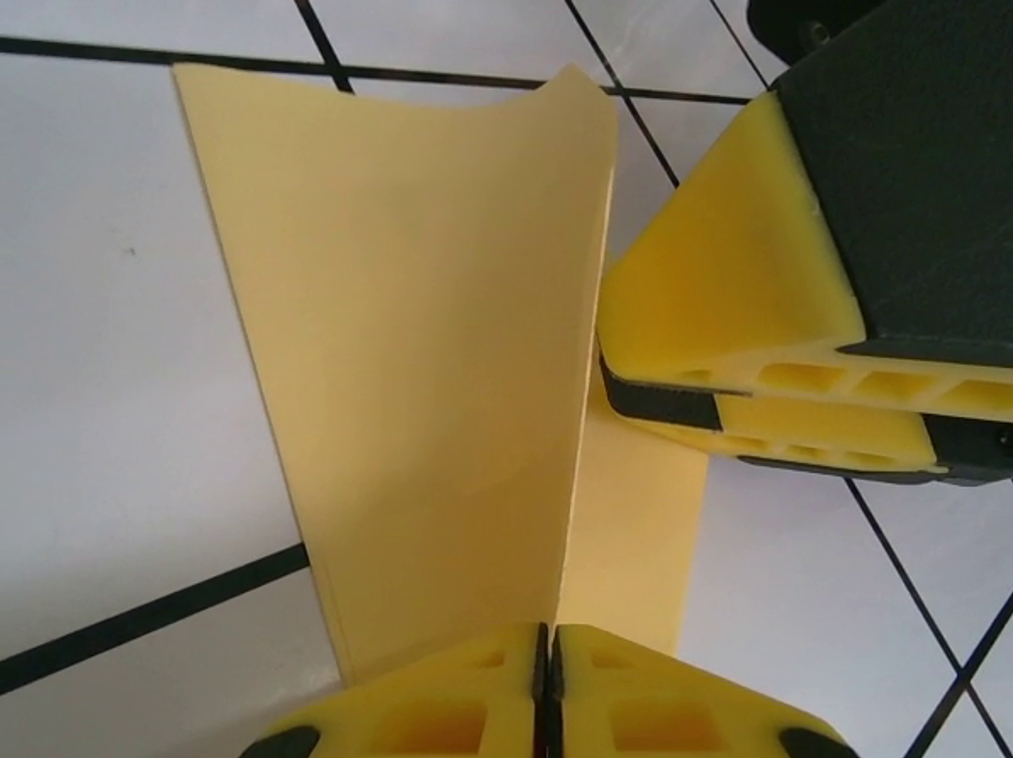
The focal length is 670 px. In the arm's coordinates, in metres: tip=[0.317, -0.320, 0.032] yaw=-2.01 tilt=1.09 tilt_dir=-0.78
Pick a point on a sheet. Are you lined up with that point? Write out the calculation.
Sheet: at (426, 339)
Spot straight below the gripper: (473, 678)
Offset right in the picture: about -0.015 m
Offset up in the picture: about 0.063 m
Picture right, in the arm's axes = (cos(yaw), sin(yaw)) = (cos(-2.01), sin(-2.01)) = (-0.425, -0.905)
Picture up, in the arm's axes = (-sin(yaw), cos(yaw)) = (0.905, -0.425)
Move = offset right * picture right + offset up * picture up = -0.015 * (-0.425, -0.905) + 0.063 * (0.905, -0.425) = (0.063, -0.013) m
Goal = tip + move = (0.317, -0.320) + (0.063, -0.013) = (0.380, -0.333) m
Distance to move = sqrt(0.063^2 + (-0.013)^2) = 0.064 m
Lined up (within 0.02 m)? 0.064 >= 0.02, so no
